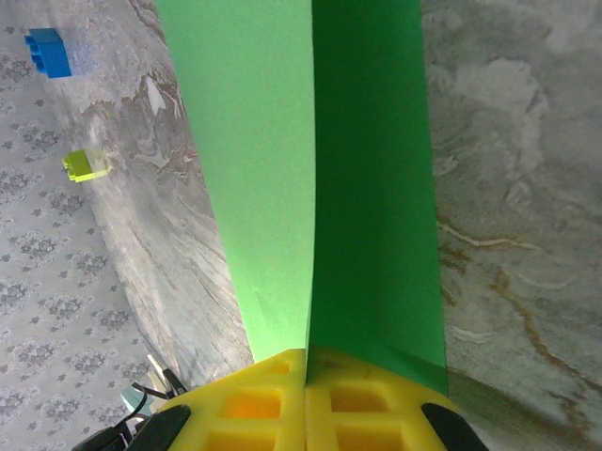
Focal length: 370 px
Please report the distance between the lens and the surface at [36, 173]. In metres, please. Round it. 0.61 metres.
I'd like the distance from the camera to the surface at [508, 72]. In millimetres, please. 53 millimetres.
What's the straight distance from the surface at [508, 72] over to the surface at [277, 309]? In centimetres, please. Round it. 11 centimetres.
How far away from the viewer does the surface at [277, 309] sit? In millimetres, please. 142 millimetres.
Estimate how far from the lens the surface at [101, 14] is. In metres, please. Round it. 0.20 metres.
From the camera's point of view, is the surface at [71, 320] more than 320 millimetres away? Yes.
